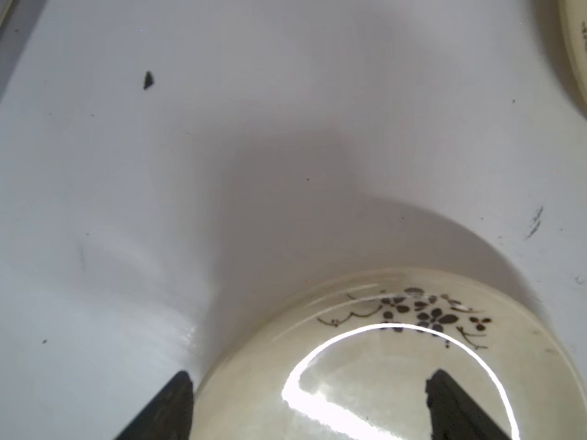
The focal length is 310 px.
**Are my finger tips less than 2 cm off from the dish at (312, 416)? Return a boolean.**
false

